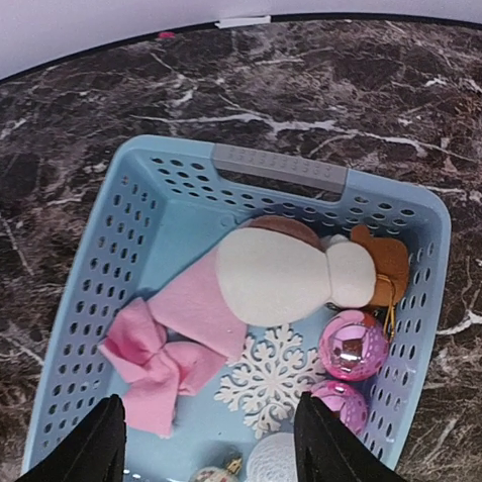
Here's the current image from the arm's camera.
Left/right direction to push the light blue basket at (165, 206) to the white snowflake: right.
Compared with the pink felt bow, the jaws are further to the right in the image.
Considering only the image's vertical axis, the way the light blue basket at (165, 206) lies from the pink felt bow is up.
